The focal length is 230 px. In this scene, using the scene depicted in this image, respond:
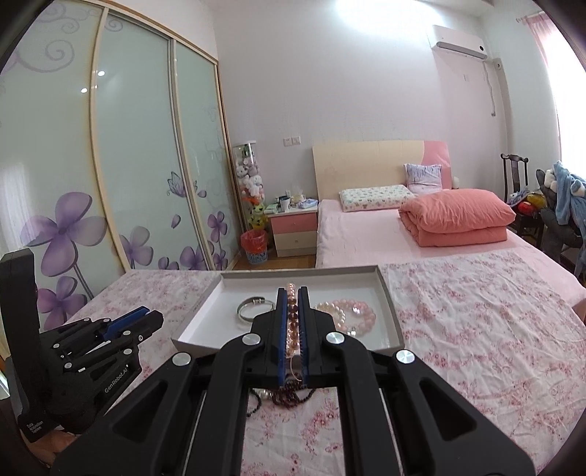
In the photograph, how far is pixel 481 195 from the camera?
3.295 feet

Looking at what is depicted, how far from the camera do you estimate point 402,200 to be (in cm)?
172.5

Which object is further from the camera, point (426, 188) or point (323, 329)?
point (426, 188)

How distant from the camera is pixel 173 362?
6.1cm

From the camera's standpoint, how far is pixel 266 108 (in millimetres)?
2068

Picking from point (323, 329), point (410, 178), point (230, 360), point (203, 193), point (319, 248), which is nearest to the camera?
point (230, 360)

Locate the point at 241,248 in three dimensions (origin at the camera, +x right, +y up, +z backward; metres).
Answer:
(-0.565, -0.121, -2.439)

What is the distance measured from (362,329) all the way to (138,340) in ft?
0.923

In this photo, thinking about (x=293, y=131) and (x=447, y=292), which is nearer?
(x=447, y=292)

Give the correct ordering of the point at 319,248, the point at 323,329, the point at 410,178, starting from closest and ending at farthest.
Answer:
the point at 323,329 < the point at 319,248 < the point at 410,178

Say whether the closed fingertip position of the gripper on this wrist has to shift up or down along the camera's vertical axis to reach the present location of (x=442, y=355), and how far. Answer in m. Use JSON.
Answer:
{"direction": "down", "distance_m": 0.119}

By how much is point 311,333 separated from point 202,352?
0.261 meters

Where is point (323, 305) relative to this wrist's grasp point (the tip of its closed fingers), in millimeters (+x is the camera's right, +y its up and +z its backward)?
(48, -71, -217)

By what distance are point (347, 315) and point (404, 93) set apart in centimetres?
243.6

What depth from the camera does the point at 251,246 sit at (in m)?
2.122

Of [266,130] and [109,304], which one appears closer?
[109,304]

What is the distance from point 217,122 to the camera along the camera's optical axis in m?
2.005

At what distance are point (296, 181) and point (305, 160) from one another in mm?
241

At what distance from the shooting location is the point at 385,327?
0.968 feet

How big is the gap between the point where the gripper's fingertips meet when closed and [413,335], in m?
0.243

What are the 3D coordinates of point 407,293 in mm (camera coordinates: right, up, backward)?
(204, -100, -359)

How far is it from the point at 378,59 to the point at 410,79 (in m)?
0.404

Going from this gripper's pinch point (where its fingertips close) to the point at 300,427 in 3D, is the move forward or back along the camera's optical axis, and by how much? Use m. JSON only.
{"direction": "forward", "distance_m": 0.048}

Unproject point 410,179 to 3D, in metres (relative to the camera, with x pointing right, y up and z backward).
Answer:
(1.153, 0.574, -1.953)

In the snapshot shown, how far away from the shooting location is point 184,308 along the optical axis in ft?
1.344

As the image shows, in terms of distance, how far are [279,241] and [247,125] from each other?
4.183ft

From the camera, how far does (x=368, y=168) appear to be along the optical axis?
2.084 meters
